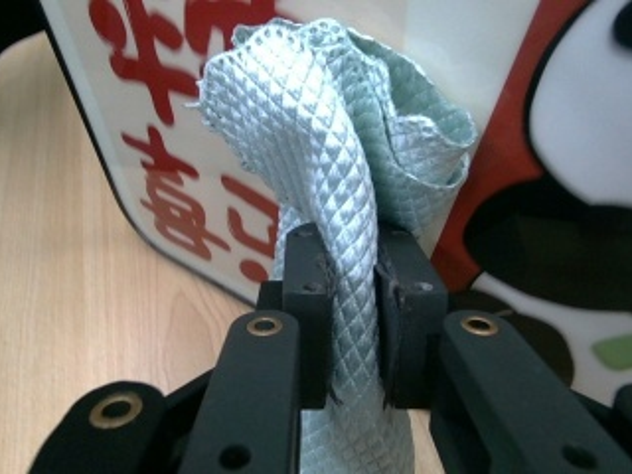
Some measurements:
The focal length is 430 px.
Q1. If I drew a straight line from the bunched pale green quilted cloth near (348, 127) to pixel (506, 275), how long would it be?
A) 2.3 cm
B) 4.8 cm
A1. B

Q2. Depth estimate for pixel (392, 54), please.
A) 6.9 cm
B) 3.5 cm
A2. A

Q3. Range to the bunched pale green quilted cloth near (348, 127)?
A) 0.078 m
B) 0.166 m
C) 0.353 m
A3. A

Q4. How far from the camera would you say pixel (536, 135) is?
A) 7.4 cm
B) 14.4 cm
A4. A

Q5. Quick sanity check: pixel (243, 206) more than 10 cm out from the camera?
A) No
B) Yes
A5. B

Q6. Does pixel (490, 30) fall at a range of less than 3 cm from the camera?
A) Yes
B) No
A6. B

